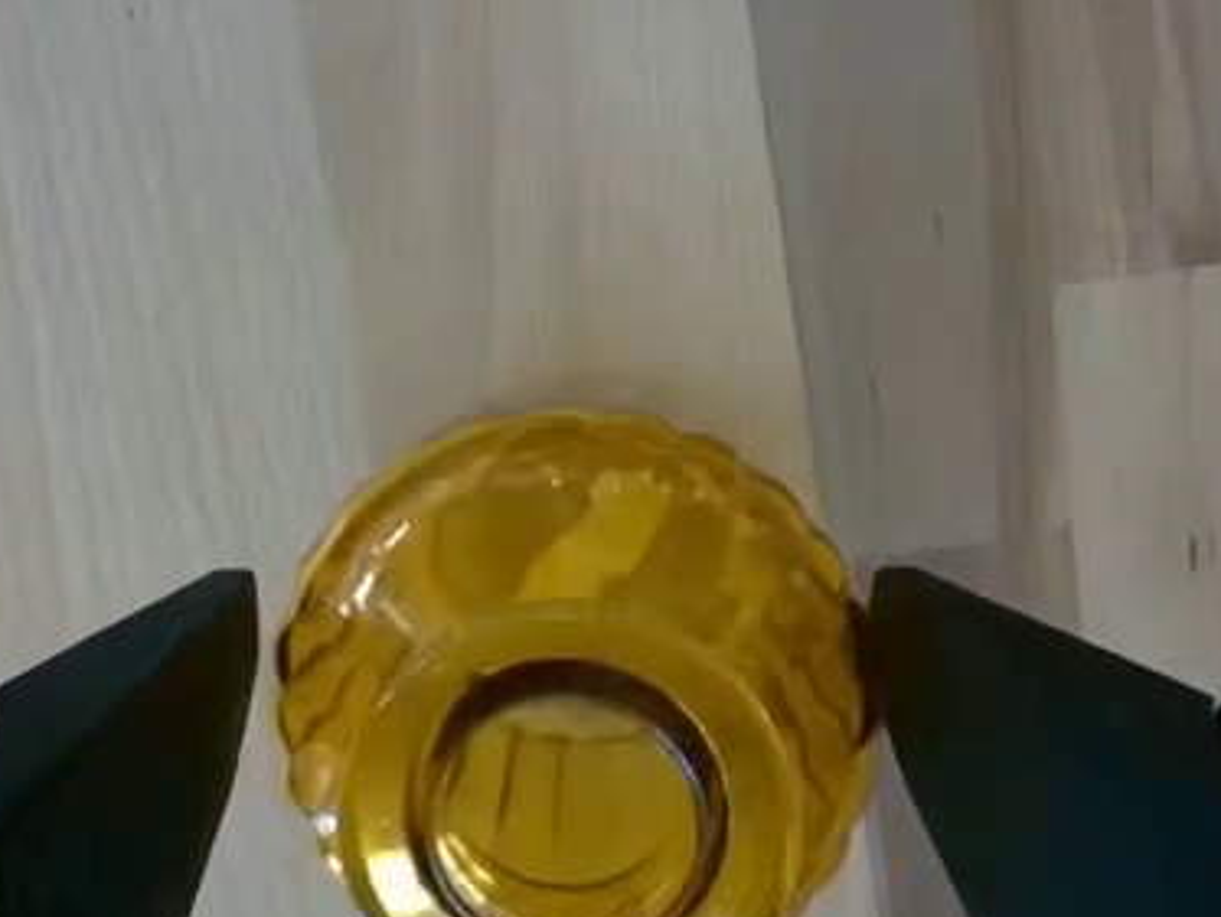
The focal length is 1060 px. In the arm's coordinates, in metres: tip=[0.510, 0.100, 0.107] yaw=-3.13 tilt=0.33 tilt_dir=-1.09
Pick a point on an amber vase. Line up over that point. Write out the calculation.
Amber vase: pixel (576, 722)
Going straight down, the gripper lands at: (578, 620)
Gap right in the picture: about 0.001 m
Gap up in the picture: about -0.007 m
Picture right, in the arm's axes = (cos(yaw), sin(yaw)) = (cos(-3.13), sin(-3.13)) = (-1.000, -0.012)
Picture up, in the arm's axes = (-sin(yaw), cos(yaw)) = (0.012, -1.000)
Move = gap right * picture right + gap up * picture up = 0.001 * (-1.000, -0.012) + (-0.007) * (0.012, -1.000) = (-0.001, 0.007) m
Goal = tip + move = (0.510, 0.100) + (-0.001, 0.007) = (0.509, 0.107) m
Length of the move = sqrt((-0.001)^2 + 0.007^2) = 0.007 m
Lined up already (within 0.02 m)? 0.007 < 0.02, so yes
